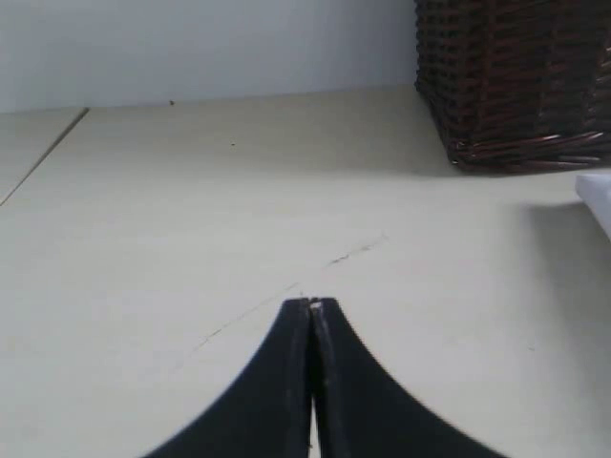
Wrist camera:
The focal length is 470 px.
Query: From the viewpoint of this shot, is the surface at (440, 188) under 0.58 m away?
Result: Yes.
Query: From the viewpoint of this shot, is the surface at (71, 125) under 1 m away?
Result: Yes.
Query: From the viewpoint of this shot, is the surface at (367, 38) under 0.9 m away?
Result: Yes.
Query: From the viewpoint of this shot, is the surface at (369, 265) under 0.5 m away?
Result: Yes.
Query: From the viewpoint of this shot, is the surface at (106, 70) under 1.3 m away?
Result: Yes.
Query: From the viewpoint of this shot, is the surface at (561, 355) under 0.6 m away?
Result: Yes.
